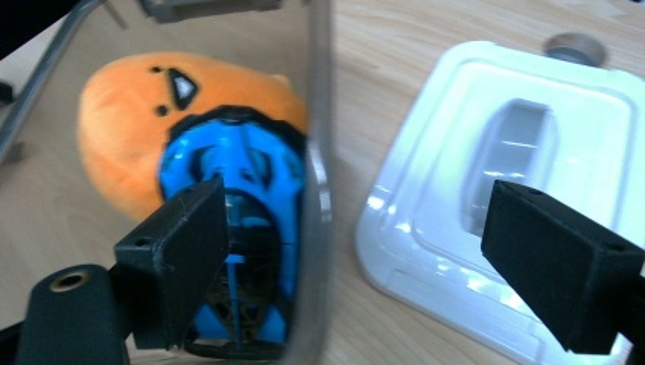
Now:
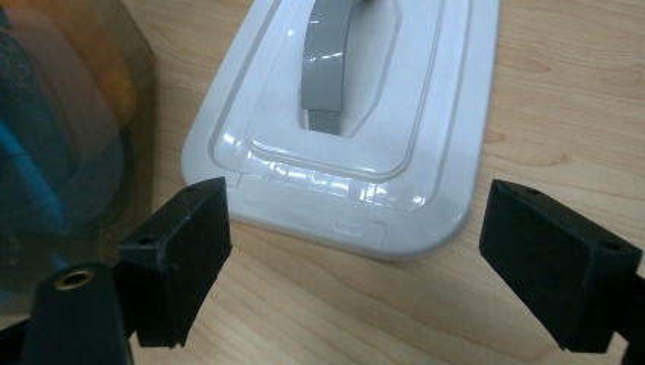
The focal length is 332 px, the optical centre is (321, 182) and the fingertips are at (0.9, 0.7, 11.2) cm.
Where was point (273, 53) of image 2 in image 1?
[437, 146]
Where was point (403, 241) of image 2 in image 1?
[562, 361]
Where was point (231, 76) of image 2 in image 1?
[399, 165]
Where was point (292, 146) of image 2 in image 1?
[455, 246]
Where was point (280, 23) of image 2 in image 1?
[443, 121]
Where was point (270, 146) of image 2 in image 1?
[433, 241]
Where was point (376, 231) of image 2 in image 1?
[533, 345]
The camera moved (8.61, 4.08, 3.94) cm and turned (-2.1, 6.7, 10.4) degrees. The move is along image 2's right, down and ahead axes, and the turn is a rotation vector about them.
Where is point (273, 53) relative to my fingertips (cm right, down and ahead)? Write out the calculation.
Match in image 1: (437, 146)
Lens distortion: small
Without the rotation = (437, 146) rotated by (2.1, -6.7, -10.4) degrees = (387, 119)
Shift in x = 387 − 273 = 114 px
Pixels from centre = 387 − 321 = 66 px
Depth = (focal length × move right − pixels from centre × move ahead) ÷ shift = (332 × 8.61 − 66 × 3.94) ÷ 114 = (2858.52 − 260.04) ÷ 114 = 2598.48 ÷ 114 = 22.8 cm
Right of the camera = (x − centre x) × depth ÷ focal length = (273 − 321) × 22.8 ÷ 332 = -3.3 cm
Down from the camera = (y − centre y) × depth ÷ focal length = (53 − 182) × 22.8 ÷ 332 = -8.9 cm
Offset = (right, down, depth) − fingertips = (-3.3, -8.9, 22.8) − (0.9, 0.7, 11.2) = (-4.2, -9.6, 11.6) cm
Between the fingers? no
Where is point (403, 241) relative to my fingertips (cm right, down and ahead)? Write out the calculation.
Match in image 1: (562, 361)
Lens distortion: small
Without the rotation = (562, 361) rotated by (2.1, -6.7, -10.4) degrees = (528, 294)
Shift in x = 528 − 403 = 125 px
Pixels from centre = 528 − 321 = 207 px
Depth = (focal length × move right − pixels from centre × move ahead) ÷ shift = (332 × 8.61 − 207 × 3.94) ÷ 125 = (2858.52 − 815.58) ÷ 125 = 2042.94 ÷ 125 = 16.3 cm
Right of the camera = (x − centre x) × depth ÷ focal length = (403 − 321) × 16.3 ÷ 332 = 4.0 cm
Down from the camera = (y − centre y) × depth ÷ focal length = (241 − 182) × 16.3 ÷ 332 = 2.9 cm
Offset = (right, down, depth) − fingertips = (4.0, 2.9, 16.3) − (0.9, 0.7, 11.2) = (3.1, 2.2, 5.1) cm
Between the fingers? no
